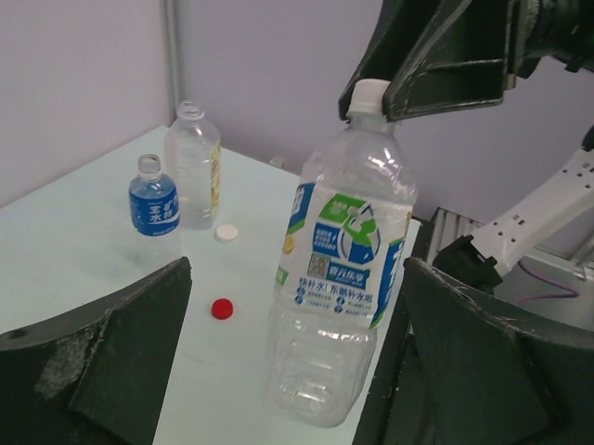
If the gripper were directly over the red cap @ 221,310 but should be over the white cap @ 368,93, which way should it shift to correct the error, right or left? Right
If someone who confuses left with right were asked to point at the object on the left here, which would they point at, the white cap @ 368,93 or the red cap @ 221,310? The white cap
Drag the blue-labelled bottle @ 153,194 horizontally toward the nearest side edge of the frame. Which of its sides is at the back, right or left? Right
Which answer, left or right, is the mistaken side of the gripper where the blue-labelled bottle @ 153,194 sits in the camera view? Right
Were the two exactly the same model, which would appear bigger in this gripper's view, the white cap @ 368,93 or the red cap @ 221,310? The white cap
A list sorted from nearest to farthest from the camera puts the blue-labelled bottle @ 153,194 before the white cap @ 368,93. Is that order correct or wrong? Wrong
